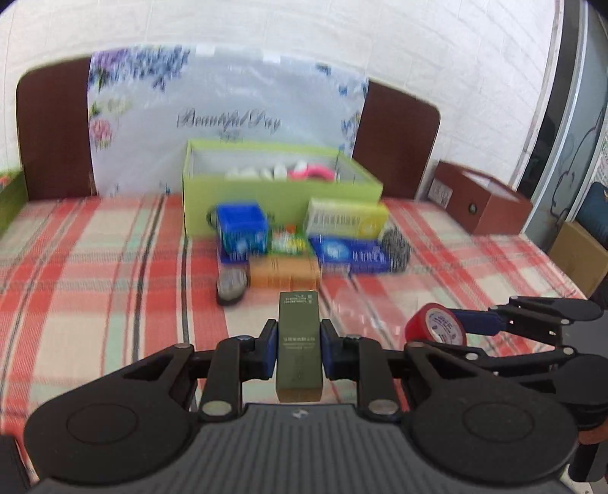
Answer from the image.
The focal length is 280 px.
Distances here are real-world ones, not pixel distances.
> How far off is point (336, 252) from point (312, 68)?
About 32.0 cm
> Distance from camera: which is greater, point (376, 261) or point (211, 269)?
Point (376, 261)
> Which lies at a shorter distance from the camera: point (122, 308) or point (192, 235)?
Point (122, 308)
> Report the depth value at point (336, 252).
About 37.2 cm
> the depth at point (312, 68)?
About 40.5 cm
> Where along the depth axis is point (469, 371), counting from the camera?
About 7.3 cm
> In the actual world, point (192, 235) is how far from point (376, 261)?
About 25.2 cm
